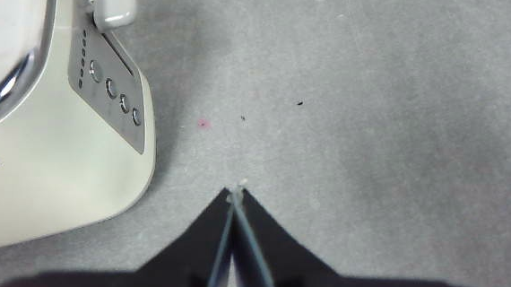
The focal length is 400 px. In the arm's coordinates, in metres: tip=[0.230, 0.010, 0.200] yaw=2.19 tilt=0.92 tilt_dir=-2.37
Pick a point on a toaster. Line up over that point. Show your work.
Toaster: pixel (51, 150)
Going straight down, the gripper lands at: (287, 285)
Error right in the image: about -0.120 m
Error up in the image: about 0.056 m
Image right, in the arm's axes = (cos(yaw), sin(yaw)) = (cos(2.19), sin(2.19)) = (-0.580, 0.814)
Image up, in the arm's axes = (-sin(yaw), cos(yaw)) = (-0.814, -0.580)
Move = error right * image right + error up * image up = -0.120 * (-0.580, 0.814) + 0.056 * (-0.814, -0.580) = (0.024, -0.130) m
Goal = tip + move = (0.230, 0.010) + (0.024, -0.130) = (0.254, -0.120) m
Distance to move = sqrt(0.024^2 + (-0.130)^2) = 0.132 m
Lined up already (within 0.02 m)? 0.132 >= 0.02, so no
